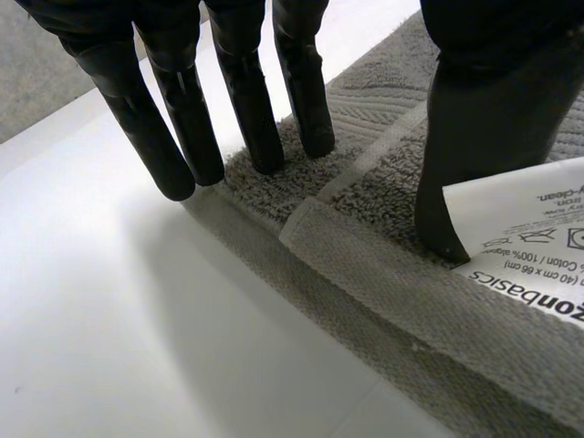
Q1. Checking: how far is the surface at (x=74, y=67) from the surface at (x=268, y=168), in inches? Tell me briefly.
A1. roughly 17.6 inches

Q2. The surface at (x=79, y=114) is how far from the camera, in inches? Tell me briefly.
A2. Somewhere near 16.5 inches.

Q3. is the surface at (x=312, y=109) behind the surface at (x=65, y=54) depth-wise
A3. no

Q4. What's the depth of the surface at (x=25, y=74) in this frame, in inches? Tell me briefly.
A4. 17.4 inches.

Q5. Distance of the surface at (x=268, y=168) from the lens, in inches? Tell me briefly.
A5. Around 6.7 inches.

Q6. Find the distance between the surface at (x=312, y=109) and the surface at (x=25, y=74). Use inches. Tell me briefly.
A6. Roughly 18.3 inches in a straight line.

